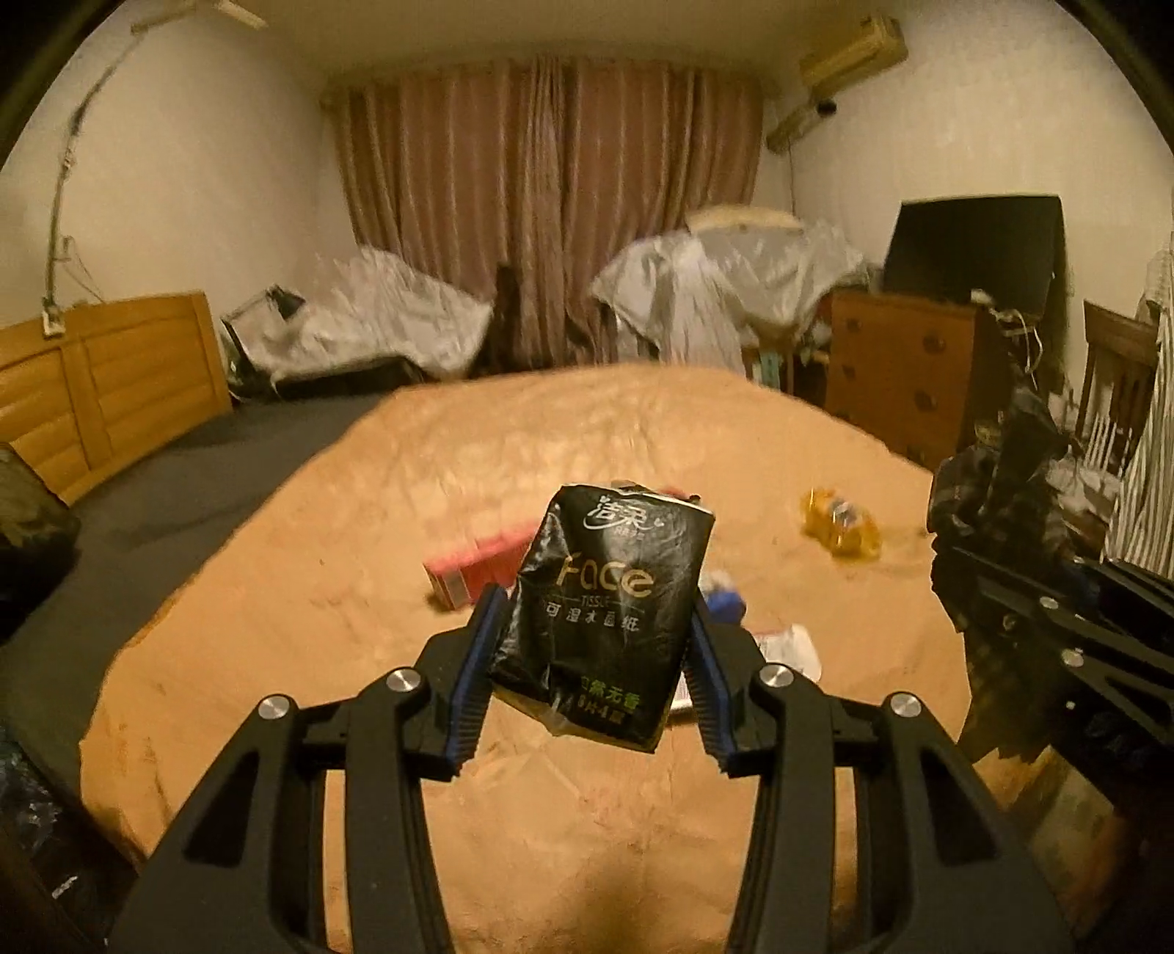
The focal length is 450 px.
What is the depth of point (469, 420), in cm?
98.0
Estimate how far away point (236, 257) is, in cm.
137.8
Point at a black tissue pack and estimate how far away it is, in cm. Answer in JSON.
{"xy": [604, 616], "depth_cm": 10.2}
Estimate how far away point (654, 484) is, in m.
0.62
